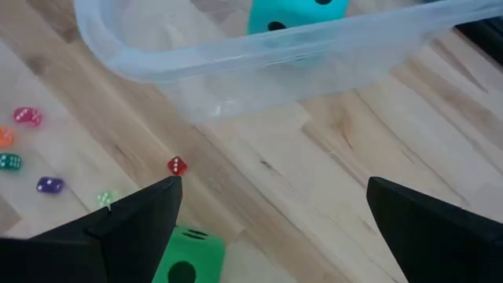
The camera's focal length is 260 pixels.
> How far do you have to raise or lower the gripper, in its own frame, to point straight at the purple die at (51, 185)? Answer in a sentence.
It's 5.6 cm down.
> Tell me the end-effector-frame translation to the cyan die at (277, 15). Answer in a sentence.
Shift 1.0 cm right, 8.1 cm up and 14.3 cm forward.
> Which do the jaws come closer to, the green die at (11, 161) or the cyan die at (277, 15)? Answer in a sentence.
The cyan die is the closer one.
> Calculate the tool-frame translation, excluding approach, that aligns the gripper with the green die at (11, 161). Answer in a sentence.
Shift 22.3 cm left and 3.8 cm down.
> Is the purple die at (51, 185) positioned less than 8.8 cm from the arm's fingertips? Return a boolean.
False
